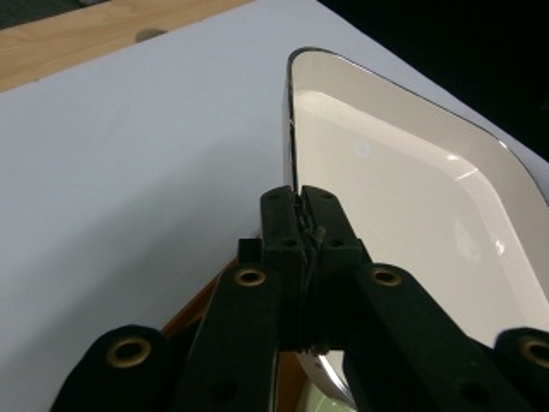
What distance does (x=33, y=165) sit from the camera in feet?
0.853

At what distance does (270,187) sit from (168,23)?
0.256 meters

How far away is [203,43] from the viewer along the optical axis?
15.81 inches

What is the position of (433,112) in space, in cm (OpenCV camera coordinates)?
(9.7, -5.7, 23.1)

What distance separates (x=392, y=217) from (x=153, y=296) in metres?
0.156

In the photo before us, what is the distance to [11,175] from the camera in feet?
0.822

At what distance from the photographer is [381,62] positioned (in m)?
0.507

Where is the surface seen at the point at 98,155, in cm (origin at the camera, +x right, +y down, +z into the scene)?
(-13.7, -3.9, 28.3)

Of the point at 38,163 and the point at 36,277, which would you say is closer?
the point at 36,277

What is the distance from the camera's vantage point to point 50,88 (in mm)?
302

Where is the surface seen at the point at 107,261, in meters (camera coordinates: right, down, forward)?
(-0.111, 0.037, 0.241)

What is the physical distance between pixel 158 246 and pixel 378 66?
390 mm

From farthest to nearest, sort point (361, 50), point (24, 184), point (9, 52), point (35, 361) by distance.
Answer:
point (361, 50) > point (9, 52) > point (24, 184) > point (35, 361)

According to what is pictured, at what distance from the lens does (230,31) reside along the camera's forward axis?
1.413ft

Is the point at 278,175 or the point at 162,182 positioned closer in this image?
the point at 162,182

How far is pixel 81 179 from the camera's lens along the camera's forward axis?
0.267 metres

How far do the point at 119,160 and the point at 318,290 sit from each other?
25.0 cm

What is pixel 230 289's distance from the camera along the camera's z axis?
0.069 meters

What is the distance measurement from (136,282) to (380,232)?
15.7cm

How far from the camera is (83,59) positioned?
14.14 inches

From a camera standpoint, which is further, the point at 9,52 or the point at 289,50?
the point at 289,50

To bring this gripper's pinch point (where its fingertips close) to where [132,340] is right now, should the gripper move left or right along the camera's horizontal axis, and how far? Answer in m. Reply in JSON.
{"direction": "left", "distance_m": 0.028}

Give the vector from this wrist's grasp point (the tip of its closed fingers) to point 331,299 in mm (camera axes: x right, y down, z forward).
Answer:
(6, 13, -33)

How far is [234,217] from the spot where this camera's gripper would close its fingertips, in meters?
0.185

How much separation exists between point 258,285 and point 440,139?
20.8 cm

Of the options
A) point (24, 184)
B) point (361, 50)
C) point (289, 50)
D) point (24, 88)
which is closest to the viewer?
point (24, 184)

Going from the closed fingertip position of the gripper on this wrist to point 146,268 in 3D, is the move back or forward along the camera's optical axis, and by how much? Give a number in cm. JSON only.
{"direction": "forward", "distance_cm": 13.5}
